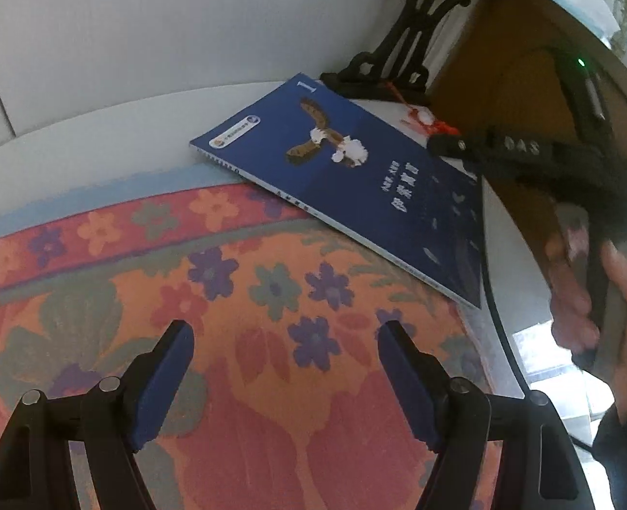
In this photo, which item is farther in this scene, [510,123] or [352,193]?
[510,123]

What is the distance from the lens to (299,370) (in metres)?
0.139

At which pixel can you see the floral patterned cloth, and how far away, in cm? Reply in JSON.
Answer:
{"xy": [209, 319], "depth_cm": 13.7}

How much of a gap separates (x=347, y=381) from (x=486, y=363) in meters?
0.111

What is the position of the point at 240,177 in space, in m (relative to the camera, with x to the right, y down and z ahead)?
(-0.048, -0.051, 0.188)

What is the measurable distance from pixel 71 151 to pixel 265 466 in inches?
9.65

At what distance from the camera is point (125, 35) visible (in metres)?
0.147

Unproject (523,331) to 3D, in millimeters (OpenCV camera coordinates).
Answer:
(190, 69, 211)

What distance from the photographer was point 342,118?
9.95 inches

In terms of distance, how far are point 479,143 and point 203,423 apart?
0.214 meters

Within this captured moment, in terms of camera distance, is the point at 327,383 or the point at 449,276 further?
the point at 449,276

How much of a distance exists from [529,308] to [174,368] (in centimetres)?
29.4

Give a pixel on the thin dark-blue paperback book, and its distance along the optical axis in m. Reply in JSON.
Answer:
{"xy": [349, 174], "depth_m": 0.212}

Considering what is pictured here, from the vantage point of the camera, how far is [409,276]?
18.3 cm

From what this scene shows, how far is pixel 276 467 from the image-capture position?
113mm

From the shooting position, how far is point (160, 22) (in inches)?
6.06

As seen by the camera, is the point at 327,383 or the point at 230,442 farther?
the point at 327,383

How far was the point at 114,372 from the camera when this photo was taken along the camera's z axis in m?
0.109

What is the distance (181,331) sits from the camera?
0.098 m
